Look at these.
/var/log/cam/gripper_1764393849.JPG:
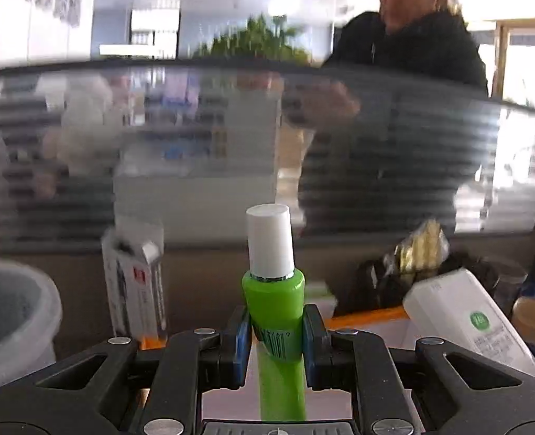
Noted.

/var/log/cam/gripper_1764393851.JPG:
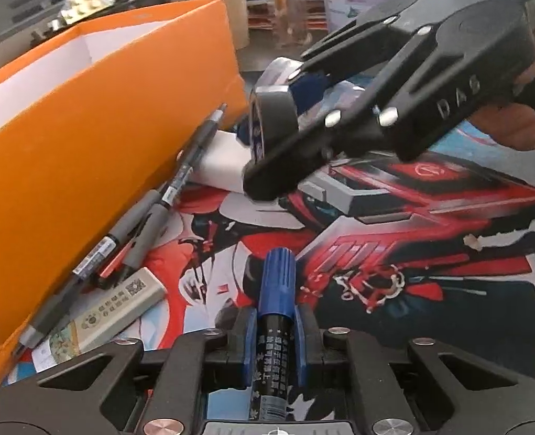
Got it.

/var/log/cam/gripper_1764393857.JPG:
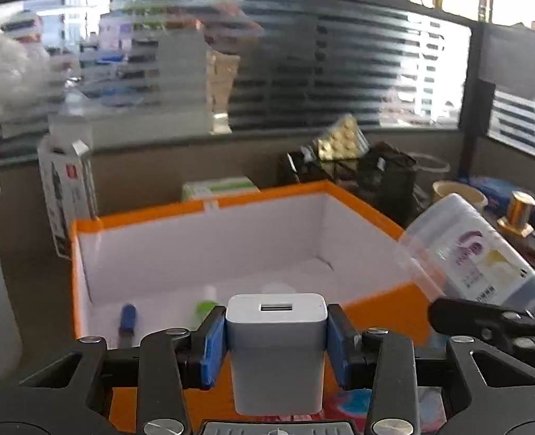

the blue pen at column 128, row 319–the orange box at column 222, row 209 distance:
0.147 m
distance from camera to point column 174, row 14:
0.425 m
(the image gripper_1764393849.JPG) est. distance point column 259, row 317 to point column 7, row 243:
0.433 m
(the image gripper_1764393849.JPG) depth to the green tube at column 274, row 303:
0.118 m
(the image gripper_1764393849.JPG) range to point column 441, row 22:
0.663 m
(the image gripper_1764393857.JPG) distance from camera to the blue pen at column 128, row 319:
0.355 m
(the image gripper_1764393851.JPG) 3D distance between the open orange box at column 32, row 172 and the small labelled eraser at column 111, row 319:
0.082 m
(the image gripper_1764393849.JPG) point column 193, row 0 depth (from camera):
4.132 m
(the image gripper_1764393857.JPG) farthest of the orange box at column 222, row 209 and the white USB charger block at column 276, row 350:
The orange box
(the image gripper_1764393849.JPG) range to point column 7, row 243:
0.410 m
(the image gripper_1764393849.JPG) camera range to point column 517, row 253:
0.594 m
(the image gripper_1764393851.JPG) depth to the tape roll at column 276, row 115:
0.164 m
